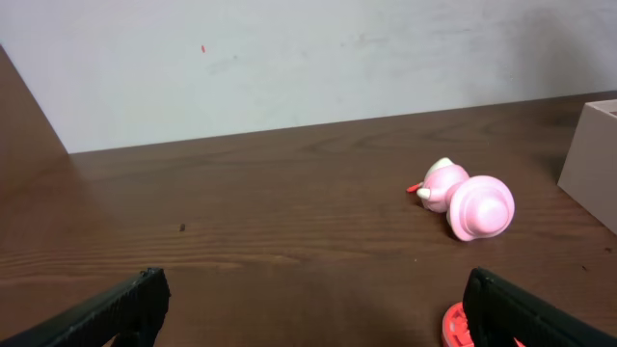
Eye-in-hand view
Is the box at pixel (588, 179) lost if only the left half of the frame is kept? Yes
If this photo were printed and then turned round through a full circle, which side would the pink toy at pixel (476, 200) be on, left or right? Right
